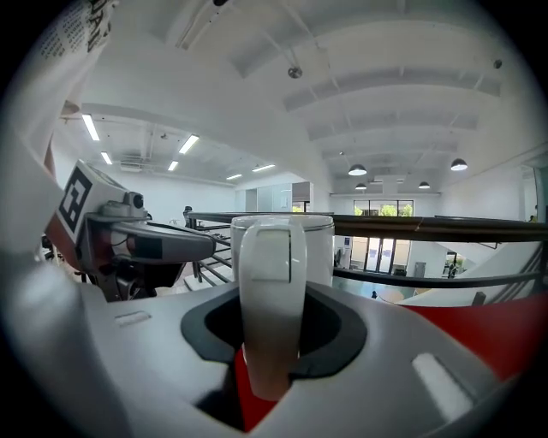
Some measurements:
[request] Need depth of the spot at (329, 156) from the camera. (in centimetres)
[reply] 472.1 cm from the camera.
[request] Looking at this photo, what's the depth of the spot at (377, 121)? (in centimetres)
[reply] About 257.8 cm.
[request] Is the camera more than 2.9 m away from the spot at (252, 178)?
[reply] Yes.
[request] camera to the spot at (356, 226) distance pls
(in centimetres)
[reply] Maybe 41.1 cm.
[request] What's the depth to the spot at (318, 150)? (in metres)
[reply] It's about 4.497 m away.
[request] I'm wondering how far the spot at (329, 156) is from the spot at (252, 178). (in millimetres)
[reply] roughly 4117 mm
